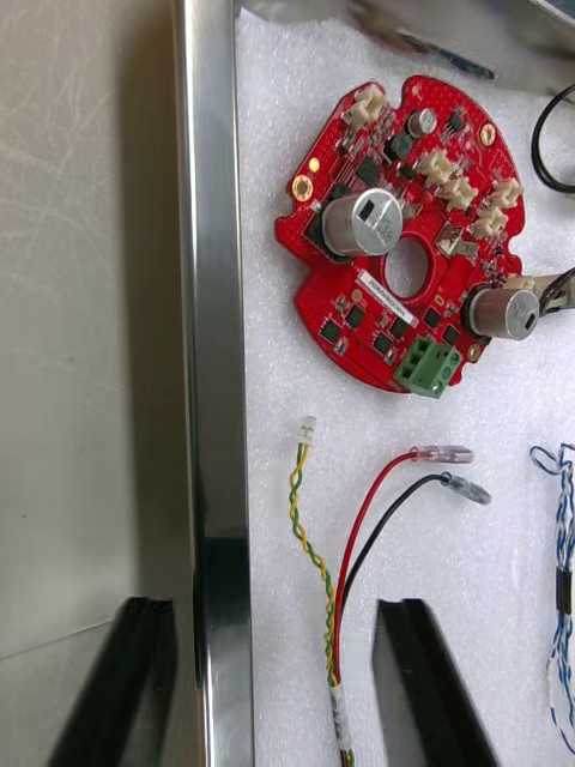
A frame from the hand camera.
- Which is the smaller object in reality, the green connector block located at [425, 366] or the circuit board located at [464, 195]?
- The green connector block.
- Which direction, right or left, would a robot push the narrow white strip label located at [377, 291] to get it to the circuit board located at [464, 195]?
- Right.
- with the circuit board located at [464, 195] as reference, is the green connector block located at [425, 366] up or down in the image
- Down.
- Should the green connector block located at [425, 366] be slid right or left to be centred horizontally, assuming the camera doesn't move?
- Left.
